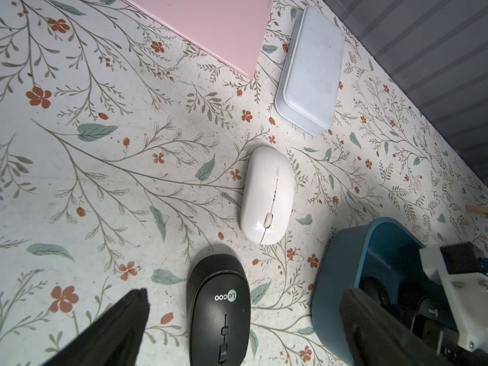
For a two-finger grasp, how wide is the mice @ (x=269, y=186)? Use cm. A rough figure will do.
6
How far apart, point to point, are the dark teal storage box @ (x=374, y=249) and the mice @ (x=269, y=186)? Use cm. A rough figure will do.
20
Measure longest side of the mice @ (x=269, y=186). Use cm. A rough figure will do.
10
